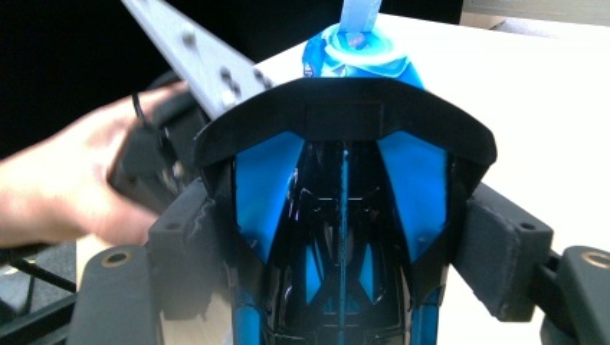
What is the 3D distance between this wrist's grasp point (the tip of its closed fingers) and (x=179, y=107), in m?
0.072

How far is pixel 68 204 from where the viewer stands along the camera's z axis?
0.445ft

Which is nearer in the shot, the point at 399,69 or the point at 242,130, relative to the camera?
the point at 242,130

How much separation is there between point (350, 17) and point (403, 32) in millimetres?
240

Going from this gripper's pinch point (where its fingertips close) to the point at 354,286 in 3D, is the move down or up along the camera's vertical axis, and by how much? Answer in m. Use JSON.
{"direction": "down", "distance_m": 0.023}

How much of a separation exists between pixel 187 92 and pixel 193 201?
68mm

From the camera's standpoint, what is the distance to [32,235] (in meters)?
0.165

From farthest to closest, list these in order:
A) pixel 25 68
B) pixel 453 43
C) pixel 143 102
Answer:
pixel 25 68 > pixel 453 43 > pixel 143 102

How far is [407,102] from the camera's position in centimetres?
6.5

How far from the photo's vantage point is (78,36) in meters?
0.572

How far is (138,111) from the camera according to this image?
16.1cm

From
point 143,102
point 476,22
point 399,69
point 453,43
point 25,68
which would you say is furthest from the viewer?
point 476,22

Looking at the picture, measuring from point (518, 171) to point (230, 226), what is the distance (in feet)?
0.870

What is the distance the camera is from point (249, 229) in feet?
0.252

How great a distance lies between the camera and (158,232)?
65 millimetres

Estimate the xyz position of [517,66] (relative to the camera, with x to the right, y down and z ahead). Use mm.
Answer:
(254, -126, 370)

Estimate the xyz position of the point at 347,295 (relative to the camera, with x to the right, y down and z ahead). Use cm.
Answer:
(1.1, 3.2, 8.2)

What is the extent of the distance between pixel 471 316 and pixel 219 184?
18.4cm

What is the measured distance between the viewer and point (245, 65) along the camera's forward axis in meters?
0.137

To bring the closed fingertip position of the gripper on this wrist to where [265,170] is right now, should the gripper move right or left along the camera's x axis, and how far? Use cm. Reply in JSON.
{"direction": "left", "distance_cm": 1.8}

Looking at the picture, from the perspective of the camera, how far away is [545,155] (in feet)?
0.858

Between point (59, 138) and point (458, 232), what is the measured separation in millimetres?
191

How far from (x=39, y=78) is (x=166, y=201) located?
647 millimetres

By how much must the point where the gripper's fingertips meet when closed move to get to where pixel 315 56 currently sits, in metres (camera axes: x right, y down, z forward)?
(0.005, -0.145, 0.262)

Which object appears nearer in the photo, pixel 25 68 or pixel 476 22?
pixel 25 68

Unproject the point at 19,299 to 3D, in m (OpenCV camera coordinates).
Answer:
(-1.087, 0.488, 1.187)

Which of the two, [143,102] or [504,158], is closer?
[143,102]
